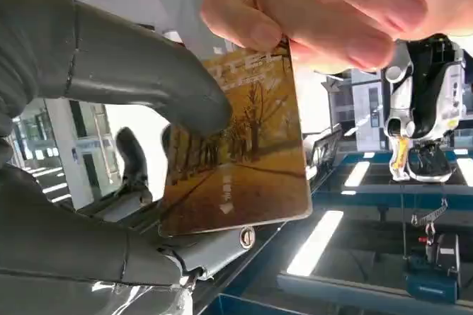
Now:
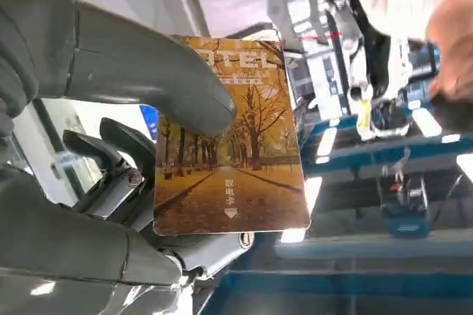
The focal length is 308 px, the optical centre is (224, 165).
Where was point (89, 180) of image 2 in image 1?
[104, 171]
